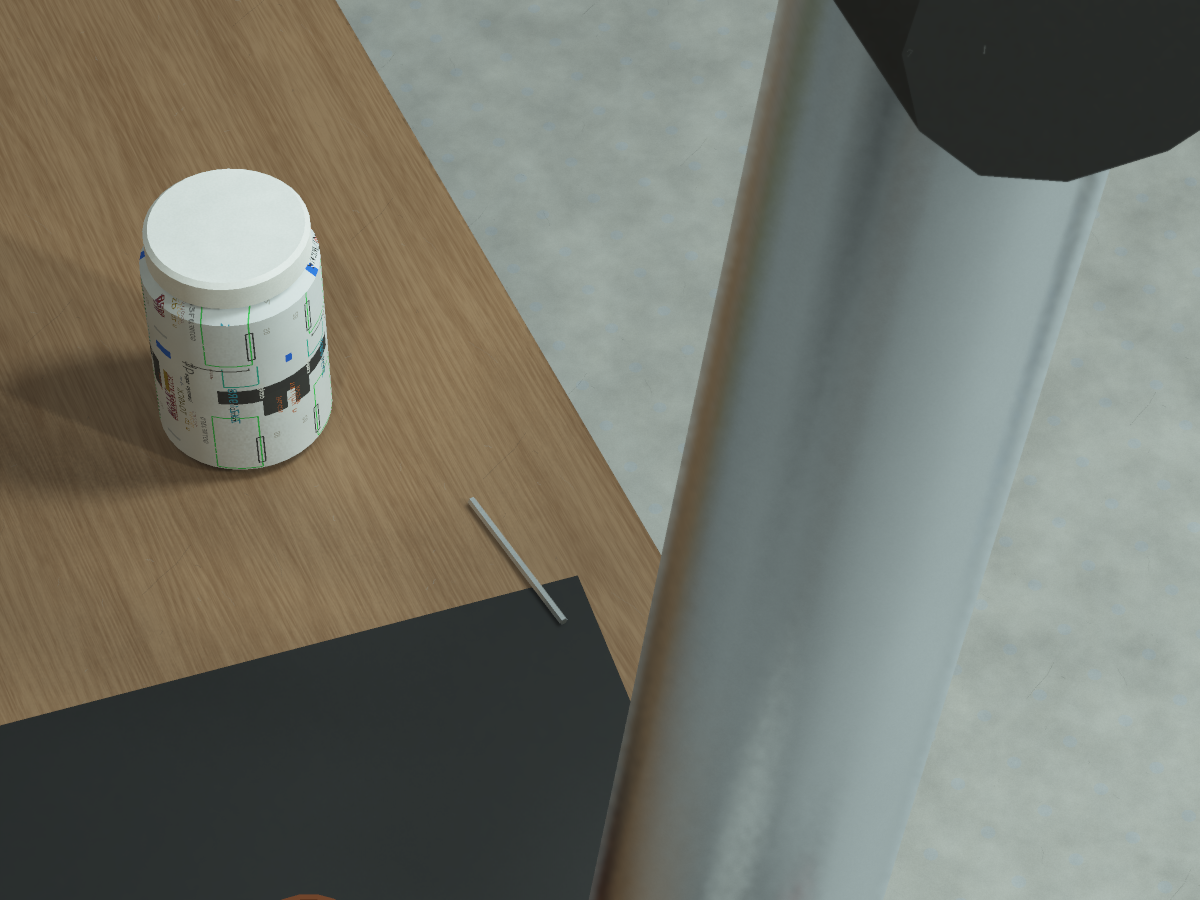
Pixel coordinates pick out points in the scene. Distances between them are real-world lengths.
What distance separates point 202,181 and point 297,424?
0.11 metres

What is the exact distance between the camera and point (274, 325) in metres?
1.45

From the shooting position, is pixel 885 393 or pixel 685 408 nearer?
pixel 885 393

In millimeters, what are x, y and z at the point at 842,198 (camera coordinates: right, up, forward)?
(52, 54, 779)

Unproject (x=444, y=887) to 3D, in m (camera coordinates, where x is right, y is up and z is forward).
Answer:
(-0.059, -0.167, 1.385)

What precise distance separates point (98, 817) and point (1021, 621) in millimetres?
1100

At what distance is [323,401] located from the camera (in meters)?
1.52

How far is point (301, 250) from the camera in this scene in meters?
1.45

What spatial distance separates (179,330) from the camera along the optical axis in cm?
145.4

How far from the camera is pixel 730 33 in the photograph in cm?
276.2

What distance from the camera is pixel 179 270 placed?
1.44m

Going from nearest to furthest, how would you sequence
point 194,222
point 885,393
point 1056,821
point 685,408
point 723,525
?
point 885,393, point 723,525, point 194,222, point 1056,821, point 685,408

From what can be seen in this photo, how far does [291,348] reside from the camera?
1.47 m

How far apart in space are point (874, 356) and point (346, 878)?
0.63 m

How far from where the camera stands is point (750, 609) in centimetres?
87.6

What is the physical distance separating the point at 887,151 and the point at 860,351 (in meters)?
0.06

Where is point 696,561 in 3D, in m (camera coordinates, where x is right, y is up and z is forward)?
(0.023, -0.027, 0.884)

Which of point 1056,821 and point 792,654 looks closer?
point 792,654

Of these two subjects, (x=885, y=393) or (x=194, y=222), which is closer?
(x=885, y=393)

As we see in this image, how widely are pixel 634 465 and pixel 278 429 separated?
998mm

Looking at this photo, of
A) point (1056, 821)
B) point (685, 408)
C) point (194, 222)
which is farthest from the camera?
point (685, 408)

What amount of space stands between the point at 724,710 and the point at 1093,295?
172.2 centimetres

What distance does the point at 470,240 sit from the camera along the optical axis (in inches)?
63.21
